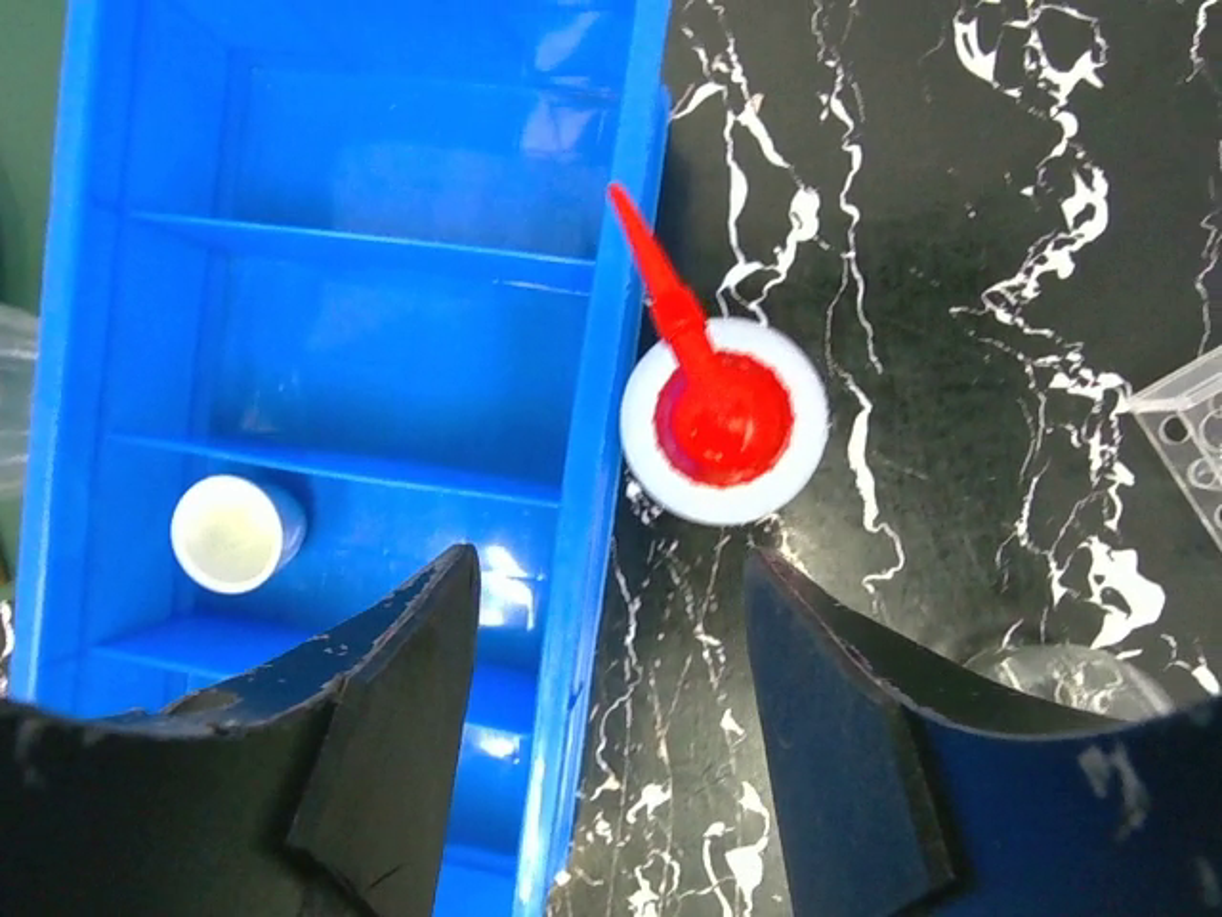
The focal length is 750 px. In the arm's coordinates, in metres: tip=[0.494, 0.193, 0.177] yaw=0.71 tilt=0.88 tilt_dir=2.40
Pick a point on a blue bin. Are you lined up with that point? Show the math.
Blue bin: at (340, 281)
Going straight down, the gripper lands at: (675, 513)
Gap right in the image ~ -0.142 m
Gap up in the image ~ 0.101 m
Image right, in the arm's axes = (cos(yaw), sin(yaw)) = (cos(0.71), sin(0.71)) = (0.758, 0.652)
Image up, in the arm's axes = (-sin(yaw), cos(yaw)) = (-0.652, 0.758)
Move = gap right * image right + gap up * image up = -0.142 * (0.758, 0.652) + 0.101 * (-0.652, 0.758) = (-0.173, -0.016) m
Goal = tip + move = (0.494, 0.193) + (-0.173, -0.016) = (0.321, 0.177) m
Length of the move = sqrt((-0.173)**2 + (-0.016)**2) = 0.174 m
Lined up (within 0.02 m)? 0.174 >= 0.02, so no
